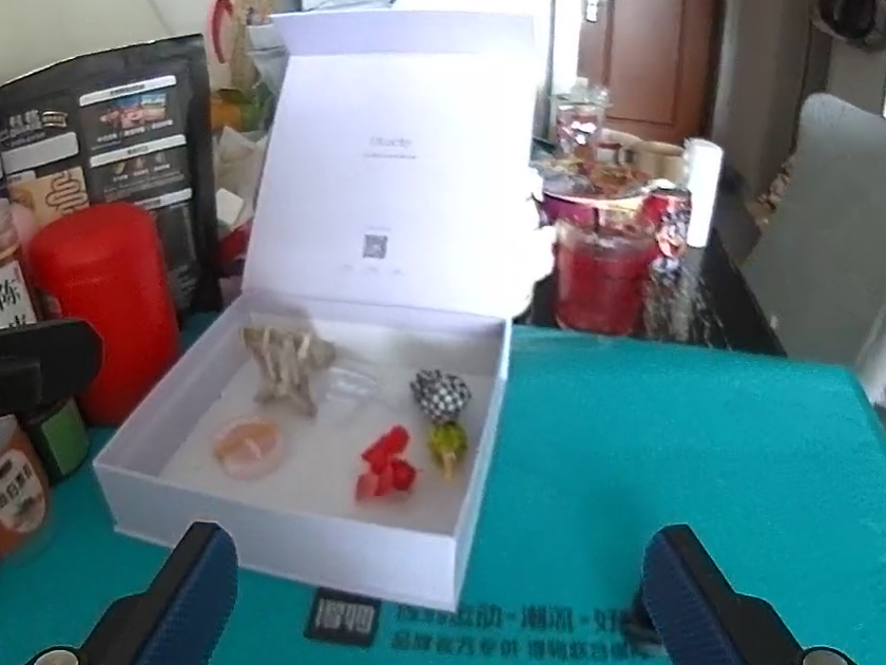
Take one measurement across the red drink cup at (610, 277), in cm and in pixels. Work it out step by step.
Actual span ≈ 8.0 cm
Edges: (557, 276), (647, 278)
Span in the image = √((647 − 557)² + (278 − 276)²) = 90 px
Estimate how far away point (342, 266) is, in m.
0.503
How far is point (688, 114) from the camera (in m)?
3.668
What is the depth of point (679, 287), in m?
0.674
